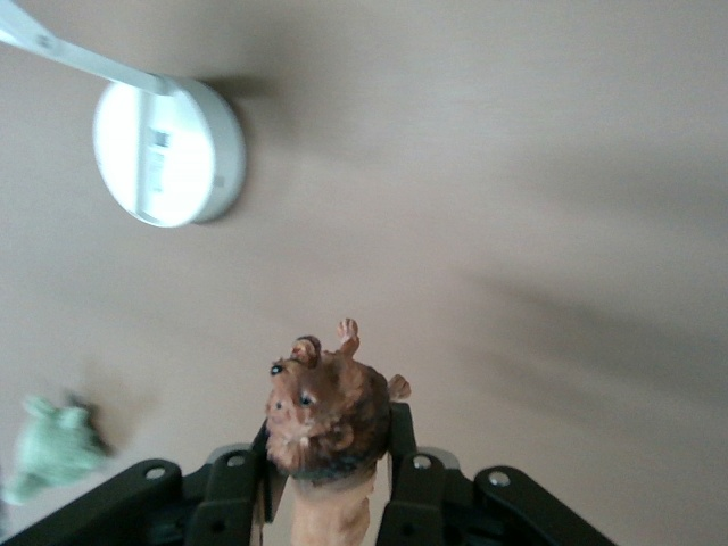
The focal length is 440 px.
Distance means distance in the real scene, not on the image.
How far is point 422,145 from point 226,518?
0.842ft

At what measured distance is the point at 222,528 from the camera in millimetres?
86

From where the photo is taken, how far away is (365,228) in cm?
32.6

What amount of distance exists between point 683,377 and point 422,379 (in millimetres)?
170

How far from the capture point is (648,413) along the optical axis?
286 mm

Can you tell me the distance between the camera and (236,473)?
112 mm

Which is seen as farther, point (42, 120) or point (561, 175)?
point (42, 120)

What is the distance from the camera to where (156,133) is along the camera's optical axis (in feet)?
1.123

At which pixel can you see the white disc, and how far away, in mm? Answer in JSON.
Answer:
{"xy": [167, 150], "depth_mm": 342}

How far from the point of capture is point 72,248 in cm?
45.7

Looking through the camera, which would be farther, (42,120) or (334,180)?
(42,120)

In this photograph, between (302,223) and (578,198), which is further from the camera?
(302,223)

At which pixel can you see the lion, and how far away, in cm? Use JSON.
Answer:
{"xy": [325, 428], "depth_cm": 10.6}

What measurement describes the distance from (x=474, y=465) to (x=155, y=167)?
1.140 feet

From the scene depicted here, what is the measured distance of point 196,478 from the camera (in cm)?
11.8

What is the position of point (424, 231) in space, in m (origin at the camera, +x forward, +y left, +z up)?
(0.310, -0.040, 0.033)

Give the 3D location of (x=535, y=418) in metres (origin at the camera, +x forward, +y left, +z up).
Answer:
(0.316, -0.121, -0.101)

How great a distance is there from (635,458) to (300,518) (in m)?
0.265

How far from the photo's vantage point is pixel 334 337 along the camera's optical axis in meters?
0.362
